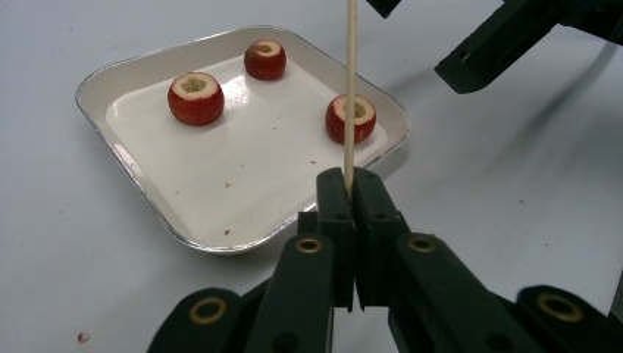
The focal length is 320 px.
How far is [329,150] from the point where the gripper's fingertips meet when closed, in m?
0.08

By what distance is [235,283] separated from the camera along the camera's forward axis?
0.14 m

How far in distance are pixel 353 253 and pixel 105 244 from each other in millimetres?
117

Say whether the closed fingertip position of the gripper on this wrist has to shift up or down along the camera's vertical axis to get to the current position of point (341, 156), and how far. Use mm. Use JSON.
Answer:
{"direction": "up", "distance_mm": 19}

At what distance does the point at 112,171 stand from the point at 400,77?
0.21 m

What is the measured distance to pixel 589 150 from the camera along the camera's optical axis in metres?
0.23

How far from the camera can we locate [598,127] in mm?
245

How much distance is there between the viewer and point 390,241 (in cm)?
7.4

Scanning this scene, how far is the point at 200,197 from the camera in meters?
0.16

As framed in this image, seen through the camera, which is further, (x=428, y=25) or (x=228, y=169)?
(x=428, y=25)

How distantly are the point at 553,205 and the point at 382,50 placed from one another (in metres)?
0.18

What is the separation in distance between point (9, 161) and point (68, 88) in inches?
2.42

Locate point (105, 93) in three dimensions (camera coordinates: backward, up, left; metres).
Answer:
(-0.187, 0.049, 0.122)

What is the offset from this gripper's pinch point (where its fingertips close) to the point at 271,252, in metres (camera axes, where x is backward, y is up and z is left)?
(-0.033, -0.027, 0.028)

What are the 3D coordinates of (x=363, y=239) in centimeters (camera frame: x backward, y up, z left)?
(-7.7, -1.5, -1.3)

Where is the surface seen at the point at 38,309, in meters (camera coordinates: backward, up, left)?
(-0.120, -0.050, 0.103)

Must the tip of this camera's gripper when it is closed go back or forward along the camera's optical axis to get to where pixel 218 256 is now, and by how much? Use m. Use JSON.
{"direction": "forward", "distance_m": 0.028}

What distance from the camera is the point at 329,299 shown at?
0.06 m

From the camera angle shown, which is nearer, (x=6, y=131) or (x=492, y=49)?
(x=492, y=49)

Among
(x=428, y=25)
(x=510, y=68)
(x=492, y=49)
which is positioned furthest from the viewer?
(x=428, y=25)

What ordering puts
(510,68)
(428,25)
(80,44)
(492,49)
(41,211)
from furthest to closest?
(428,25) → (510,68) → (80,44) → (41,211) → (492,49)

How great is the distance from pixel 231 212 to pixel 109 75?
4.61 inches

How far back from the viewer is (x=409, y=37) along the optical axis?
30.6 centimetres

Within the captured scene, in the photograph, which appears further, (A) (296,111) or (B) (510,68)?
(B) (510,68)

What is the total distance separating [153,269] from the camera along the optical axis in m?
0.14

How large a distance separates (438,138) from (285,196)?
115mm

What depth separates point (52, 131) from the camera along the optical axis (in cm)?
17.6
